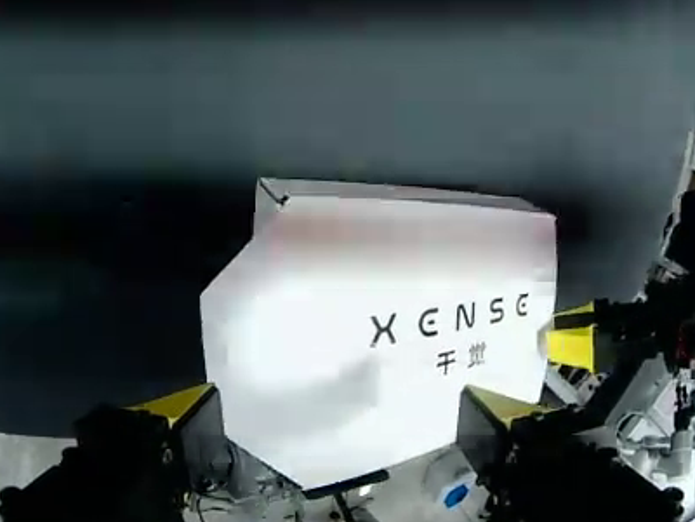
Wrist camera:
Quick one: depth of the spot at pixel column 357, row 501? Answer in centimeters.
Roughly 211.2 cm.
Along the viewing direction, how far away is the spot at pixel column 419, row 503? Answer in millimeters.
It's 2646 mm away.
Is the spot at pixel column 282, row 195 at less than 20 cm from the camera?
Yes
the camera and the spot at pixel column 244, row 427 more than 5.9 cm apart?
Yes
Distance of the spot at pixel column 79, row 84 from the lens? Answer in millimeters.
Around 121 mm.
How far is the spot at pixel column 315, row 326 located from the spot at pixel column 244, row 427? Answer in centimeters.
I get 5.5 cm.
